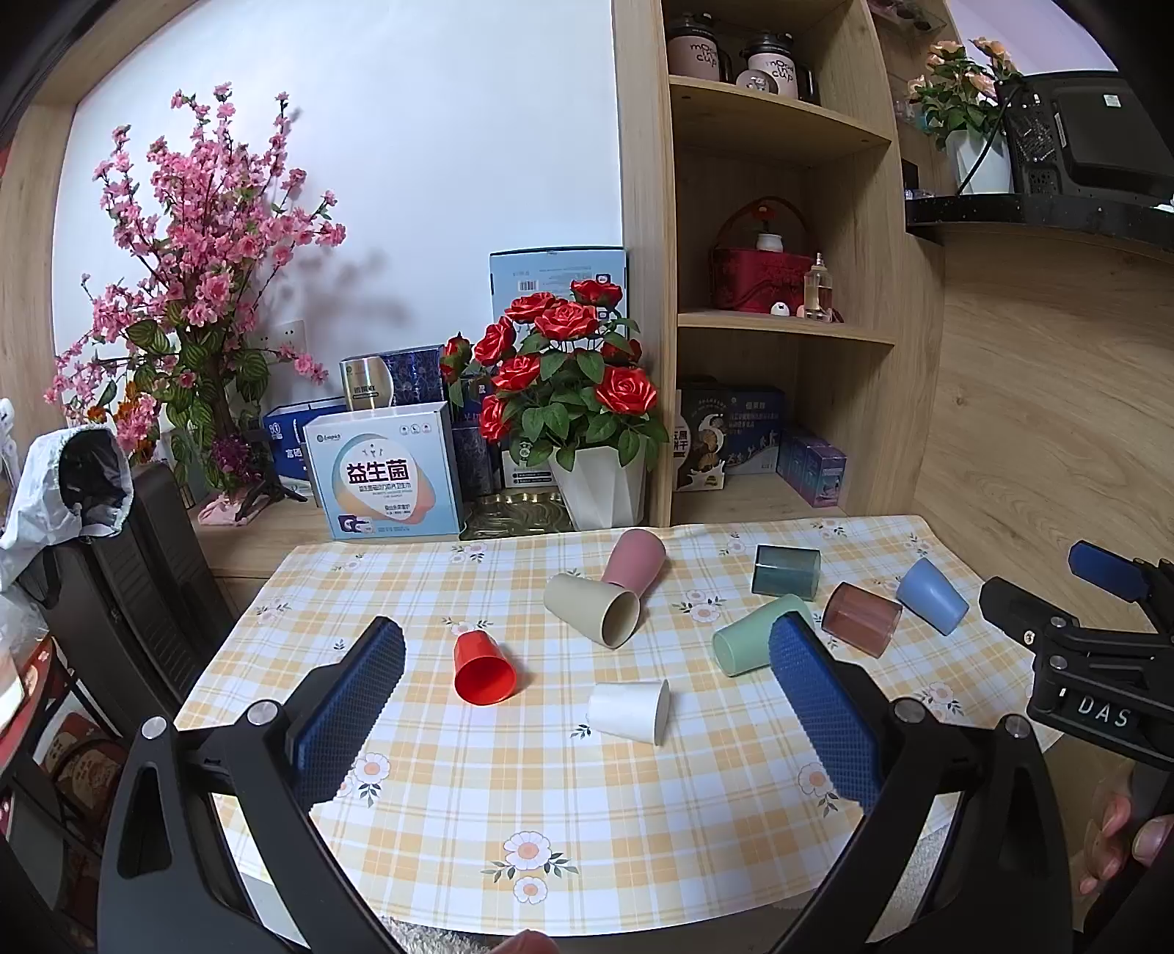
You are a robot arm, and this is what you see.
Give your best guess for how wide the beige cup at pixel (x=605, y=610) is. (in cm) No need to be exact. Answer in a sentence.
The width of the beige cup at pixel (x=605, y=610) is 6 cm.
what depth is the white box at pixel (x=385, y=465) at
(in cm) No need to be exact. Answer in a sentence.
The distance between the camera and the white box at pixel (x=385, y=465) comes out to 74 cm.
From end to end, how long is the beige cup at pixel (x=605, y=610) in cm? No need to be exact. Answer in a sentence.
The longest visible dimension of the beige cup at pixel (x=605, y=610) is 12 cm.
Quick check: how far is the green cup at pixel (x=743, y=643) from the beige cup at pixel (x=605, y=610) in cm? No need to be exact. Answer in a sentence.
distance from the green cup at pixel (x=743, y=643) to the beige cup at pixel (x=605, y=610) is roughly 15 cm
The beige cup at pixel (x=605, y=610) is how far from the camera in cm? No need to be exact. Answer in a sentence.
Looking through the camera, the beige cup at pixel (x=605, y=610) is about 47 cm away.
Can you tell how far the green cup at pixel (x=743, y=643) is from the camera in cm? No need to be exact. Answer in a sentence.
Measured from the camera, the green cup at pixel (x=743, y=643) is 43 cm away.
